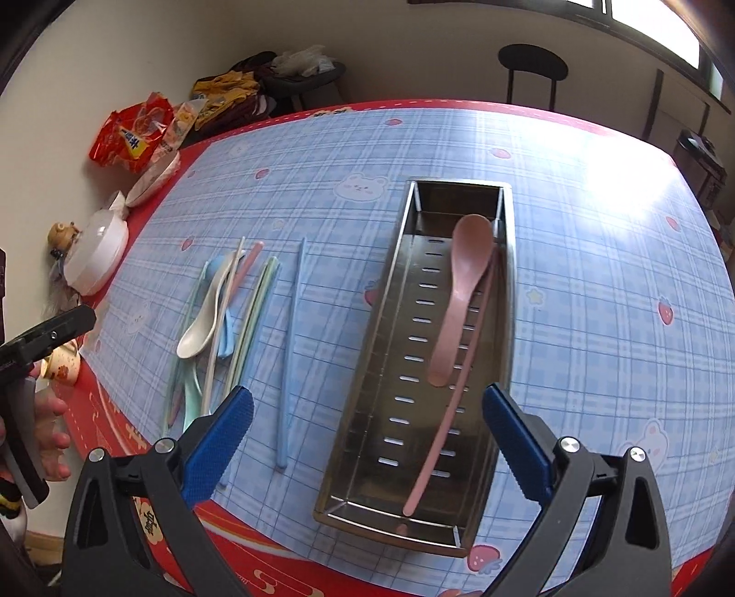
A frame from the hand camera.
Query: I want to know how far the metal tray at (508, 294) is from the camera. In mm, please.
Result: Roughly 173 mm from the viewpoint.
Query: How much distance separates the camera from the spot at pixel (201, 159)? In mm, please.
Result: I'd say 539 mm.
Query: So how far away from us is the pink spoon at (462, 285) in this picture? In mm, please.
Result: Maybe 218 mm.
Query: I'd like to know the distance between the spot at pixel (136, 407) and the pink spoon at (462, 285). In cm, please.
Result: Straight line: 40.2 cm.
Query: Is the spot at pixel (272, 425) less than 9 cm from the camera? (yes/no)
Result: No.
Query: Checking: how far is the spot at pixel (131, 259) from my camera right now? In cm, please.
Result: 42.2 cm or so.
